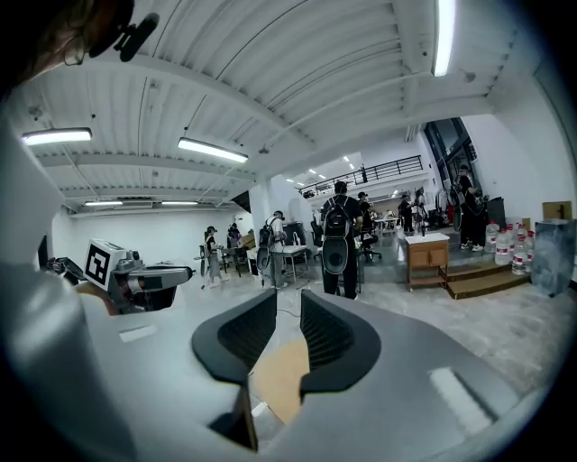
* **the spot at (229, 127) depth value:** 1.78 m
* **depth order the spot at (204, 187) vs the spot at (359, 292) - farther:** the spot at (204, 187)
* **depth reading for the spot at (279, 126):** 1.74 m
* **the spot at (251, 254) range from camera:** 3.37 m
